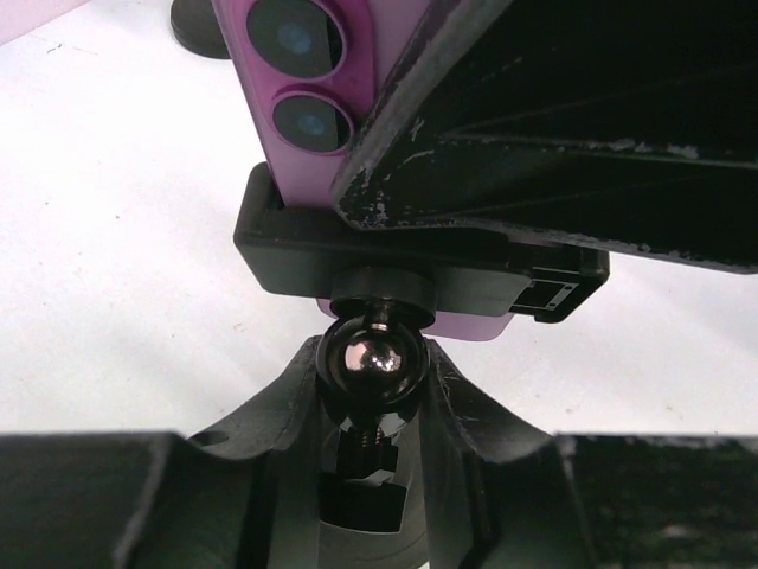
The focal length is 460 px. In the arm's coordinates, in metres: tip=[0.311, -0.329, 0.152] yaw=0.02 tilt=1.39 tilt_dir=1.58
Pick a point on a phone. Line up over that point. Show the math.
Phone: at (314, 59)
Going straight down, the gripper lands at: (377, 343)
Error right in the picture ≈ -0.013 m
Error up in the picture ≈ 0.016 m
Picture right, in the arm's axes = (cos(yaw), sin(yaw)) = (cos(0.02), sin(0.02)) = (1.000, 0.020)
Picture up, in the arm's axes = (-sin(yaw), cos(yaw)) = (-0.020, 1.000)
Move = error right × picture right + error up × picture up = -0.013 × (1.000, 0.020) + 0.016 × (-0.020, 1.000) = (-0.013, 0.016) m
Target = tip + move = (0.311, -0.329) + (-0.013, 0.016) = (0.298, -0.313) m
Length of the move = √((-0.013)² + 0.016²) = 0.021 m
Lined up before the move (within 0.02 m)? 0.021 ≥ 0.02, so no
